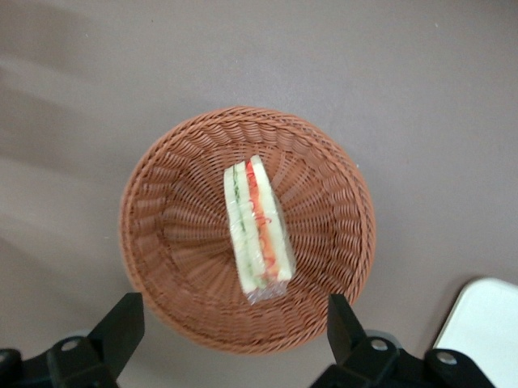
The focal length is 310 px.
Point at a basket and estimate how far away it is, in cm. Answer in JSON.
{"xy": [163, 243], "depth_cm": 40.3}
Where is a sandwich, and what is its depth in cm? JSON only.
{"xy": [257, 230], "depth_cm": 30.5}
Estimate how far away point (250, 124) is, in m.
0.34
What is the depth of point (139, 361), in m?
0.45
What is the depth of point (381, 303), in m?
0.42
